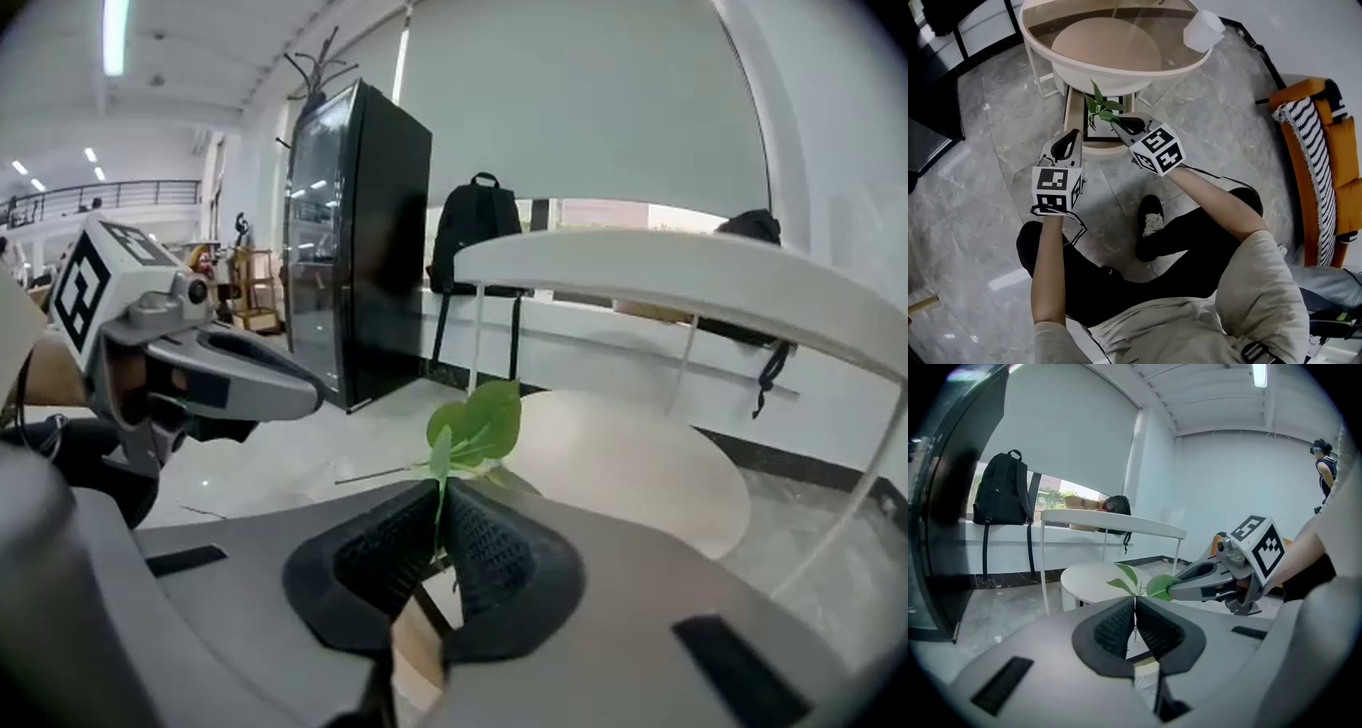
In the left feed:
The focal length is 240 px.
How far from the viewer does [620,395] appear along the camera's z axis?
2.290 ft

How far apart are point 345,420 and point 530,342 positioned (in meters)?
0.664

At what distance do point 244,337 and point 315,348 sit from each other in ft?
2.391

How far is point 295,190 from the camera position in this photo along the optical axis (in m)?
0.663

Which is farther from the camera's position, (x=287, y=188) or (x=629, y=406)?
(x=287, y=188)

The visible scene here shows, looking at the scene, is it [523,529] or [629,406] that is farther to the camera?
[629,406]

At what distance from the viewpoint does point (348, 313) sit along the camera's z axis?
684mm

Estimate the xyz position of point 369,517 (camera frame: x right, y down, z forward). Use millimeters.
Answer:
(-28, 52, 71)

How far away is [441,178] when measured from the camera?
101.1 centimetres

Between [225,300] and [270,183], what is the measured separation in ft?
4.418

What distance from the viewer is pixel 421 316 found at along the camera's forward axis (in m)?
1.017

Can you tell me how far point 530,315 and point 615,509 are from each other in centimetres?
63.3

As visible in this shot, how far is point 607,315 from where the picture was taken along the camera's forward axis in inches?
25.47

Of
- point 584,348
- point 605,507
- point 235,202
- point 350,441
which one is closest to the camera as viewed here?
point 605,507

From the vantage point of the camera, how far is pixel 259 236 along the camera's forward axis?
191.3 centimetres

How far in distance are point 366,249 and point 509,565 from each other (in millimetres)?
793

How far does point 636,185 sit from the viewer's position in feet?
2.109

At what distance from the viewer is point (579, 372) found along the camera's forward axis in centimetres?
75.2

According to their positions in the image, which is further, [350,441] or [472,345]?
[472,345]

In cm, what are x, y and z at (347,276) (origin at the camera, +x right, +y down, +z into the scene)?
(-31.0, -25.5, 64.8)

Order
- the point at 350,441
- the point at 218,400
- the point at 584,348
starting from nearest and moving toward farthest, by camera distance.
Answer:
the point at 218,400 < the point at 350,441 < the point at 584,348

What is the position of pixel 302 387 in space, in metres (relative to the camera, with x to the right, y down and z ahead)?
(-0.088, 0.014, 0.127)

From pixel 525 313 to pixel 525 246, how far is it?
0.686m
